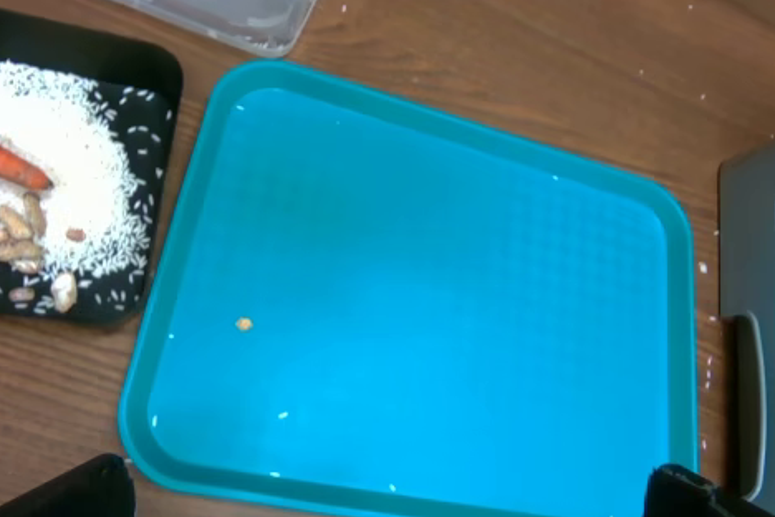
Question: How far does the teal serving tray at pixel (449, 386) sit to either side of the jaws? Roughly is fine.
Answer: 4cm to the right

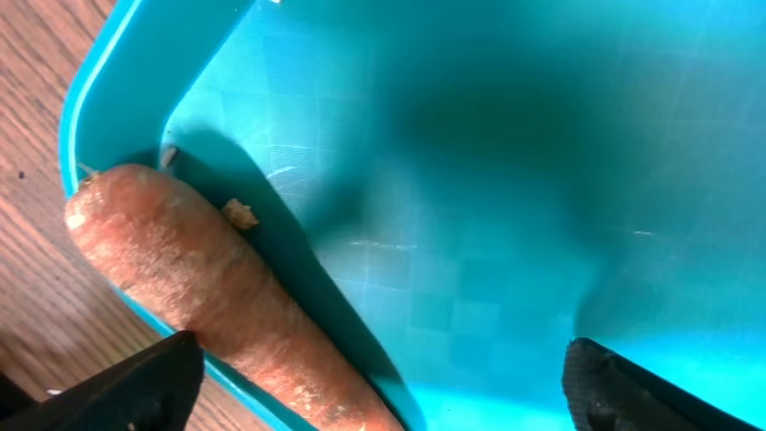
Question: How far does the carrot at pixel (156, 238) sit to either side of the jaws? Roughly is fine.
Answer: 5cm to the left

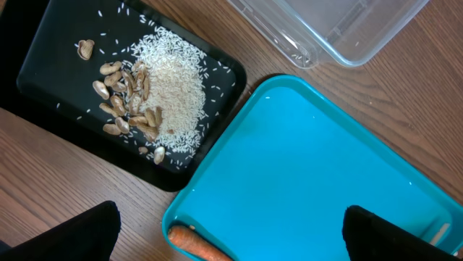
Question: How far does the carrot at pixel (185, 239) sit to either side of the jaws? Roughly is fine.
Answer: 7cm to the left

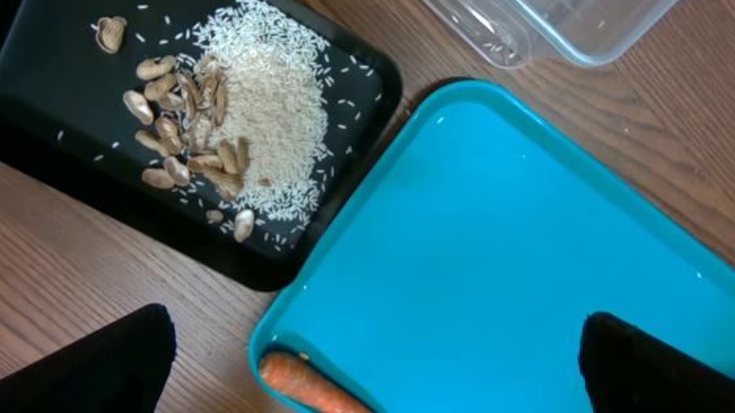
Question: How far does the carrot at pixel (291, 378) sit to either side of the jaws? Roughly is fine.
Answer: 7cm to the left

